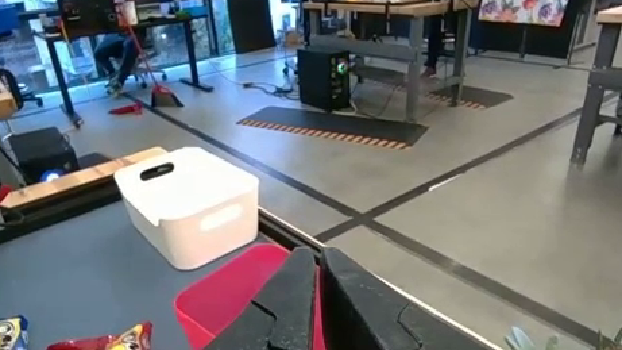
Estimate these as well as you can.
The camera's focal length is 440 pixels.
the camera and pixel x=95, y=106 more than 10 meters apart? nope
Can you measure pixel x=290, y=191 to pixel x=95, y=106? 2.67 meters
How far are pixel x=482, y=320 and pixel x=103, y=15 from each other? 3.38 meters
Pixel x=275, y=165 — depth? 2.76 meters
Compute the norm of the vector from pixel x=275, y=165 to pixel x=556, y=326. 1.73 meters
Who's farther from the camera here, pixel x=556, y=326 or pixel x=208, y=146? pixel x=208, y=146
